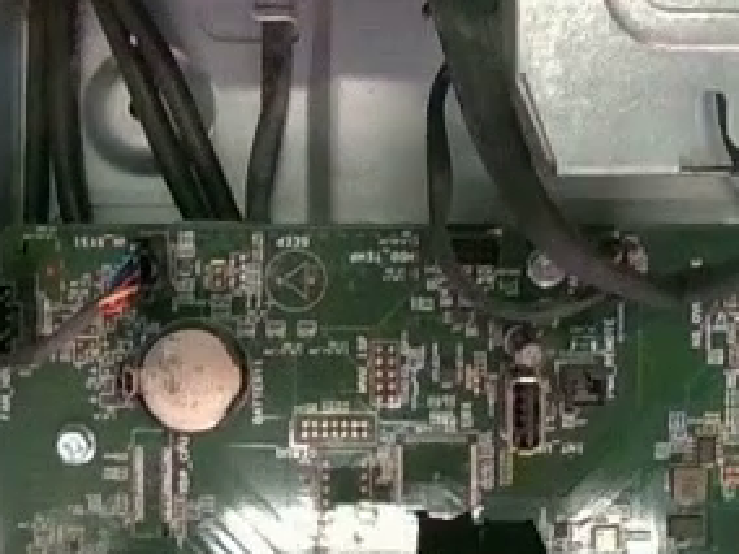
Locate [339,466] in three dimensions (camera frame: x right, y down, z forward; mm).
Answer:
(-6, 38, 216)

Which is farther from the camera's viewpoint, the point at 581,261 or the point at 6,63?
the point at 6,63

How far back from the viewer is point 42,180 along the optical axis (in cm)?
22.5

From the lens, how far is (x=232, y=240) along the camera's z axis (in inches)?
8.37

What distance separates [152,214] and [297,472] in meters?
0.064

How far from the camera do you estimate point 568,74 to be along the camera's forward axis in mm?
126

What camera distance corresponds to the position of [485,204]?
0.221m

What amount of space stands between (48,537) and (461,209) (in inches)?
4.27

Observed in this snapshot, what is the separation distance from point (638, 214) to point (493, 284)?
0.036 meters

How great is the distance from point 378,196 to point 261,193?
0.083 ft

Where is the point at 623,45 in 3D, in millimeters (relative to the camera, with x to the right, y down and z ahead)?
(32, -29, 125)

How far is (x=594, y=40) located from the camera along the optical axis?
0.412ft

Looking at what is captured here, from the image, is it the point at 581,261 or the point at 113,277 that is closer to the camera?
the point at 581,261

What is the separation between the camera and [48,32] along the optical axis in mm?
223

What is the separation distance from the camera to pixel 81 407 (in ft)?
0.710

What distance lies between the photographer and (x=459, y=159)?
0.730 ft

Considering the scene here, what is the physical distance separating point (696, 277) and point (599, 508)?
5.3 centimetres

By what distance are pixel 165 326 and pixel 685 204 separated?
0.370 ft

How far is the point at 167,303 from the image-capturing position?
0.214 meters

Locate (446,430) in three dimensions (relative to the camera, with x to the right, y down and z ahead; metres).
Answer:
(0.016, 0.031, 0.215)
